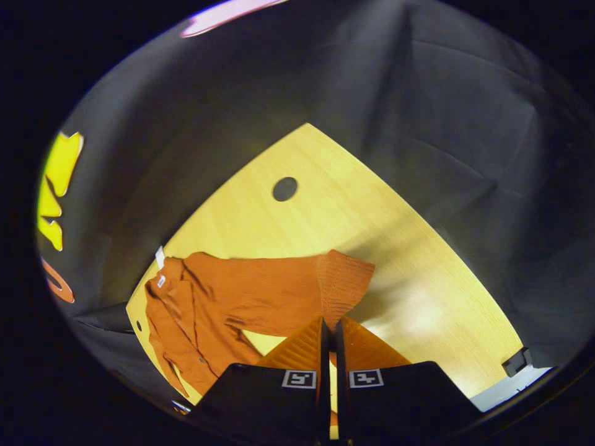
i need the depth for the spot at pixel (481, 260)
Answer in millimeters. Around 488 mm.
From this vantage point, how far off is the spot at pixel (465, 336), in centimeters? 15.8 cm or so.
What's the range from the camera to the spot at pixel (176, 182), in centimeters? Somewhere near 38.4 cm.
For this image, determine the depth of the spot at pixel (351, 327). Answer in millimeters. Around 114 mm.
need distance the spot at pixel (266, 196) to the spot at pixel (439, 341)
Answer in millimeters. Somewhere around 415 mm.
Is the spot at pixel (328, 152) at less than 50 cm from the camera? Yes
